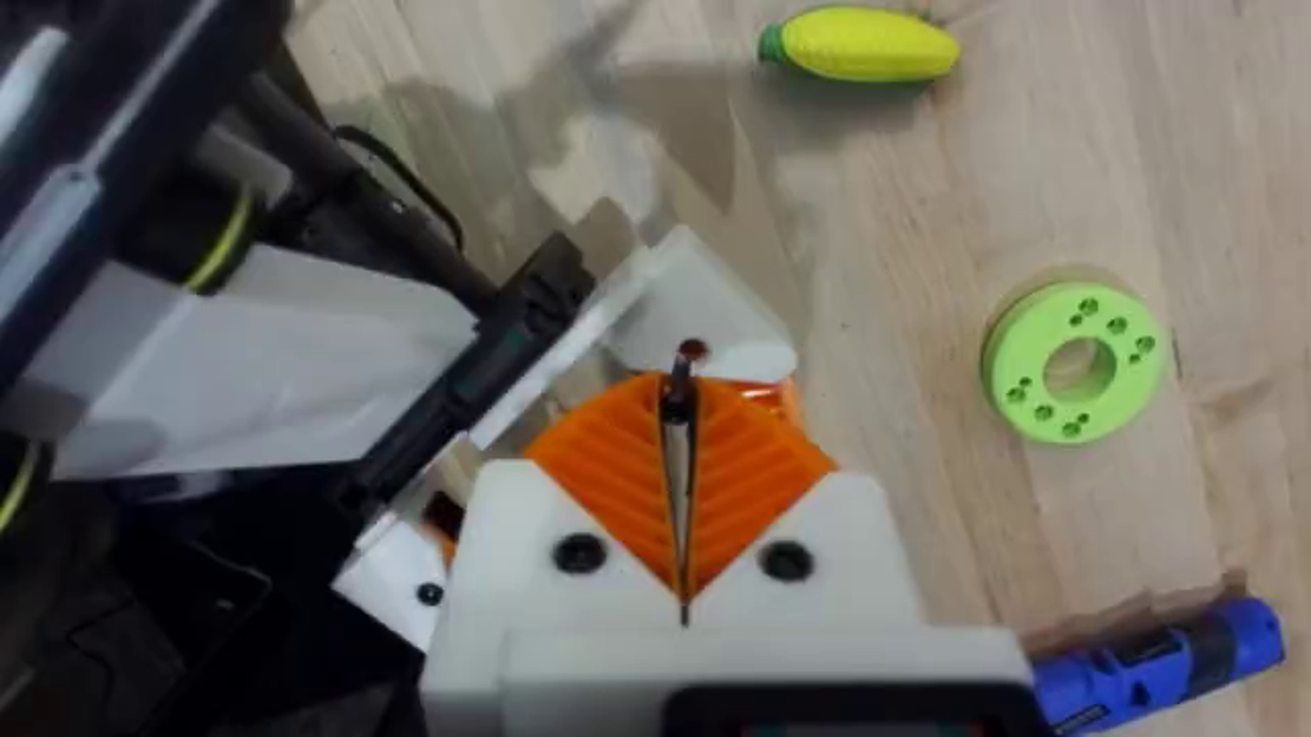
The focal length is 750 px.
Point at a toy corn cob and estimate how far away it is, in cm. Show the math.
Pixel: (857, 48)
Opposite edges: (761, 36), (959, 53)
Size in pixels = sqrt((959 - 761)^2 + (53 - 36)^2) = 199 px
Physical size ≈ 9.2 cm
Depth = focal length * physical size / size in pixels = 750 * 9.2 / 199 = 34.7 cm
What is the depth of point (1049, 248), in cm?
39.4
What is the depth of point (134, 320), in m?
0.131
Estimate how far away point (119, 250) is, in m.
0.105
